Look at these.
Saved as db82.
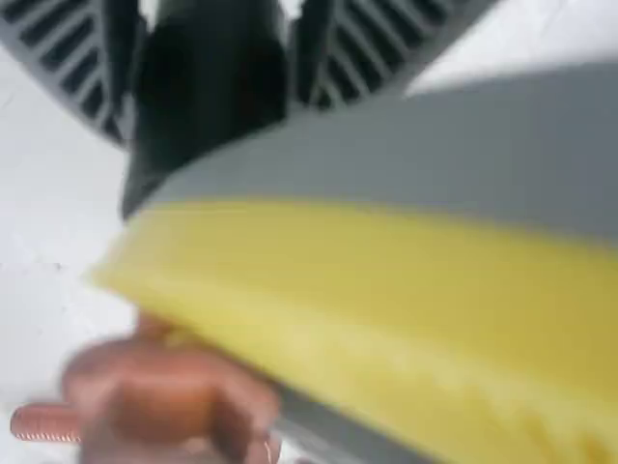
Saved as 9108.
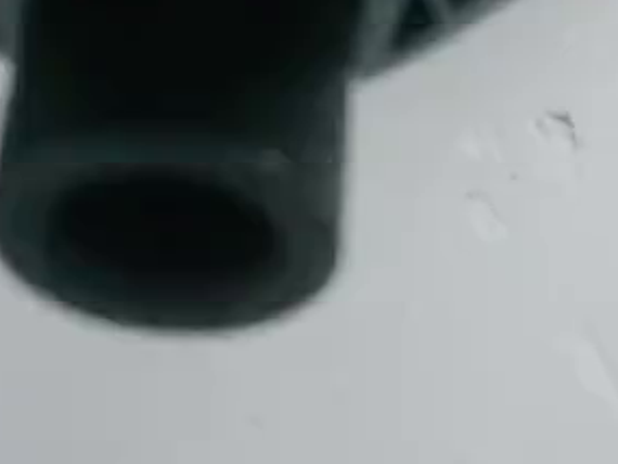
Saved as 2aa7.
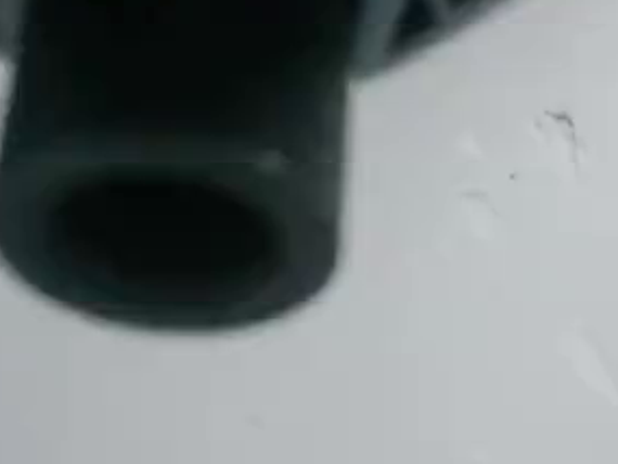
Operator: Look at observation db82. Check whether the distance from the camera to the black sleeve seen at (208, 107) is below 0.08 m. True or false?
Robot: false
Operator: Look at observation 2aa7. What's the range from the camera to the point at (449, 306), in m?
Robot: 0.237 m
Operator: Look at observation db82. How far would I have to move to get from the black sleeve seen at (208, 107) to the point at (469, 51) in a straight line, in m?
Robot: 0.255 m
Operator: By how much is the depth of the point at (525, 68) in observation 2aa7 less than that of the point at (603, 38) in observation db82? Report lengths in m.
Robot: 0.079 m
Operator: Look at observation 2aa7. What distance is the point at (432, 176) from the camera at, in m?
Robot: 0.238 m
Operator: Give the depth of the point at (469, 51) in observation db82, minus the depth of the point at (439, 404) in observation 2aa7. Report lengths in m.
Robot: 0.068 m
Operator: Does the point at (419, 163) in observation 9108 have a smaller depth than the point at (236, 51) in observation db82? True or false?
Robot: false
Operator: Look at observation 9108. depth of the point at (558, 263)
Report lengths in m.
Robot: 0.234 m
